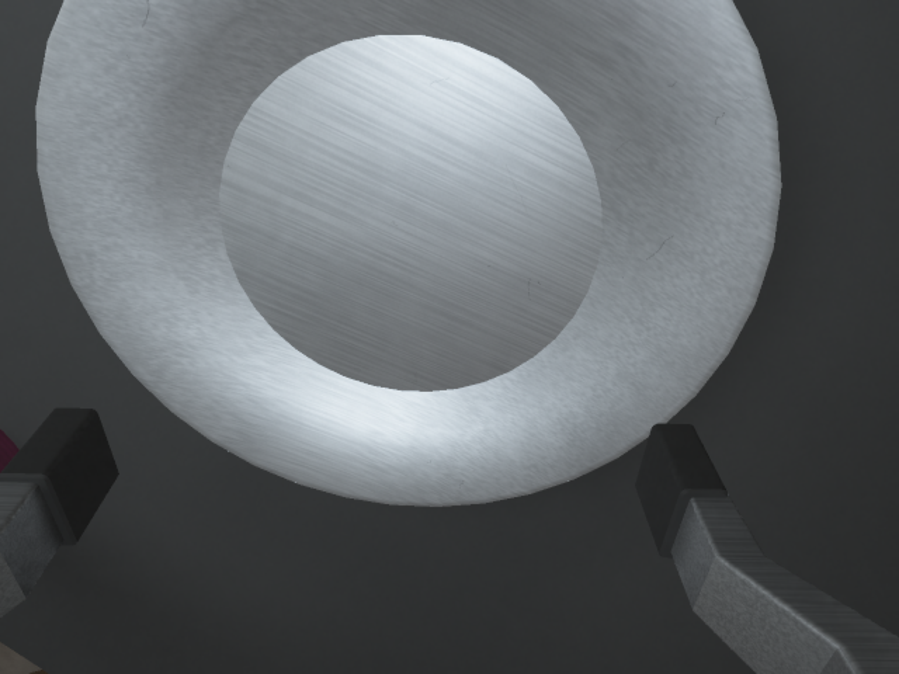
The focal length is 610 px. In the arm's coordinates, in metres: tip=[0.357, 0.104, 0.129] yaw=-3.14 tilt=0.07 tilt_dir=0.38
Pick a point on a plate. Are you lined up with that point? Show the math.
Plate: pixel (413, 225)
Where the gripper would land: (428, 218)
Gap right in the picture: about -0.005 m
Gap up in the picture: about -0.003 m
Picture right, in the arm's axes = (cos(yaw), sin(yaw)) = (cos(-3.14), sin(-3.14)) = (-1.000, -0.002)
Picture up, in the arm's axes = (-sin(yaw), cos(yaw)) = (0.002, -1.000)
Move = gap right * picture right + gap up * picture up = -0.005 * (-1.000, -0.002) + (-0.003) * (0.002, -1.000) = (0.005, 0.003) m
Target = tip + move = (0.357, 0.104) + (0.005, 0.003) = (0.362, 0.107) m
Length of the move = sqrt(0.005^2 + 0.003^2) = 0.006 m
Lined up (within 0.02 m)? 0.006 < 0.02, so yes
